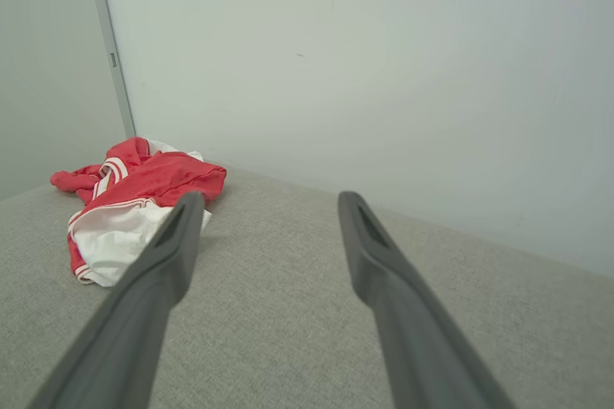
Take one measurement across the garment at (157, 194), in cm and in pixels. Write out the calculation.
Actual span ≈ 19.5 cm
Endpoints: (66, 238), (218, 166)
Span in pixels = √((218 - 66)² + (238 - 166)²) = 168 px
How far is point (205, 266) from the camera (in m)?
0.313
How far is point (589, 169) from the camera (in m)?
0.418
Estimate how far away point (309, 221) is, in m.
0.388
